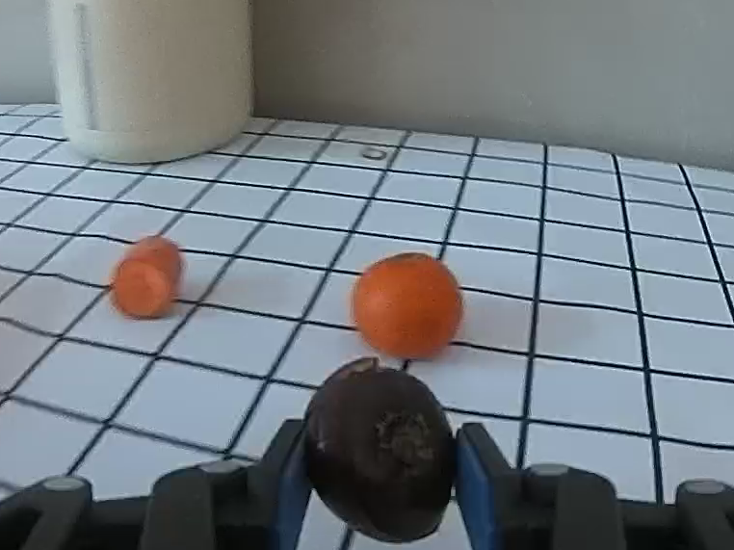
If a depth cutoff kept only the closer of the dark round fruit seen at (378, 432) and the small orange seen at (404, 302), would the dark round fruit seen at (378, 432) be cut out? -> no
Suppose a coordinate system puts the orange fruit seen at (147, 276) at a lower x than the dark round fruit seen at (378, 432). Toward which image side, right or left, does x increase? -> right
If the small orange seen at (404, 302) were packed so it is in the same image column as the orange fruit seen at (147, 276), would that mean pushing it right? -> no
